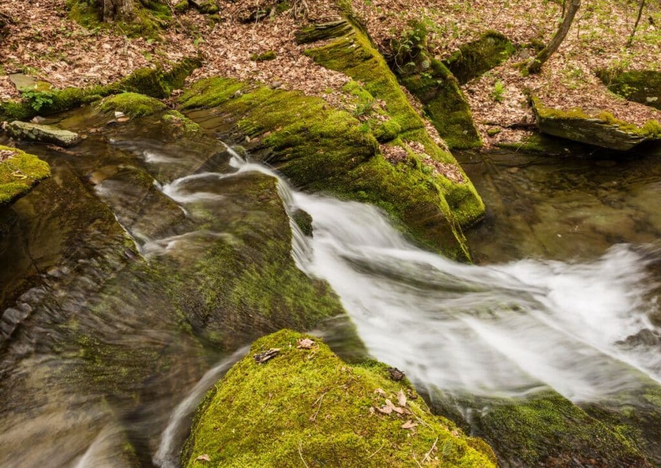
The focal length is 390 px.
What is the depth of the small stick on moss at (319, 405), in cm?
263.1
